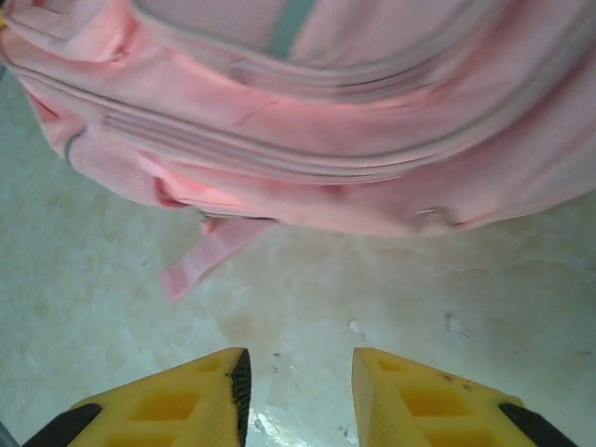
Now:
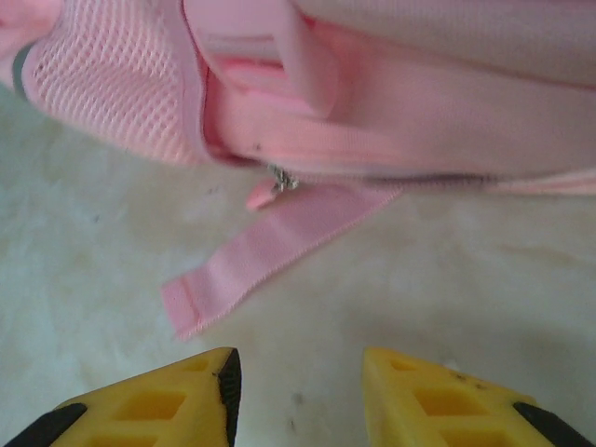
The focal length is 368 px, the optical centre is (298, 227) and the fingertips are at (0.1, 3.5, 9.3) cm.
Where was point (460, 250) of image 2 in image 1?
[355, 260]
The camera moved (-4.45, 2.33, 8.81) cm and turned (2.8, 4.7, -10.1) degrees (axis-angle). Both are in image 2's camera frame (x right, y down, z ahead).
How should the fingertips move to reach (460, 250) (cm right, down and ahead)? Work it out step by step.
Match in image 1: (355, 260)
Lens distortion: small
With the camera's turn undone = (355, 260) rotated by (-2.8, -4.7, 10.1) degrees = (317, 285)
Shift in x = 317 - 460 = -143 px
Pixels from centre = 317 - 298 = 19 px
Depth = (focal length * move right - pixels from centre * move ahead) / shift = (368 * (-4.45) - 19 * 8.81) / (-143) = (-1637.6 - 167.39) / (-143) = -1804.99 / (-143) = 12.6 cm
Right of the camera = (x - centre x) * depth / focal length = (460 - 298) * 12.6 / 368 = 5.5 cm
Down from the camera = (y - centre y) * depth / focal length = (250 - 227) * 12.6 / 368 = 0.8 cm
From the fingertips = (right, down, depth) - fingertips = (5.5, 0.8, 12.6) - (0.1, 3.5, 9.3) = (5.4, -2.7, 3.3) cm
Between the fingers? no
